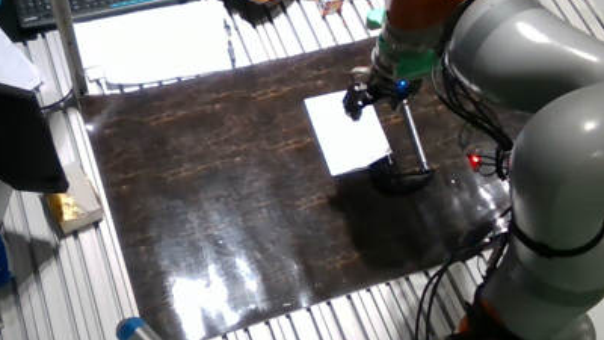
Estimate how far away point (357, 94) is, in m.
1.232
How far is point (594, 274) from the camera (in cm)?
81.8
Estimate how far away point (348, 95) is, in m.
1.263
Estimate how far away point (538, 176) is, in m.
0.725
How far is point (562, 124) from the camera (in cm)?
71.4
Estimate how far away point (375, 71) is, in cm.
120.9
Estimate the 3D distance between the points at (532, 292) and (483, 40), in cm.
32.4
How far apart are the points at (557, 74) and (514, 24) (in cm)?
8.0
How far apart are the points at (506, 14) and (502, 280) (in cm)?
34.6
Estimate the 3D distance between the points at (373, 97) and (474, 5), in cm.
39.3
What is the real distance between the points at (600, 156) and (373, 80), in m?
0.575
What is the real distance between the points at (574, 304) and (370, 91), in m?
0.542
